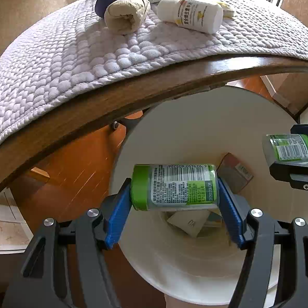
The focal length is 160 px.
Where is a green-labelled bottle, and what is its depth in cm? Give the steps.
Position in the image: (175, 187)
Edge pixels: (131, 188), (217, 187)
Span in the image = sqrt((217 - 131)**2 + (188 - 187)**2) = 86 px
True span ~ 5.4 cm
Depth = focal length * true span / span in the image = 160 * 5.4 / 86 = 10.0 cm
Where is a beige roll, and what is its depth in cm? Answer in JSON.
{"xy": [125, 13], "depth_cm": 8.7}
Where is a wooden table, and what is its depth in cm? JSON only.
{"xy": [148, 89], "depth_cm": 9.0}
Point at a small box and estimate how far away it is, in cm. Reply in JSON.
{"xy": [234, 171], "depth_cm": 28.3}
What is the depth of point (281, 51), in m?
0.112
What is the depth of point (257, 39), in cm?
11.4
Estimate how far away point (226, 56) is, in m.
0.103
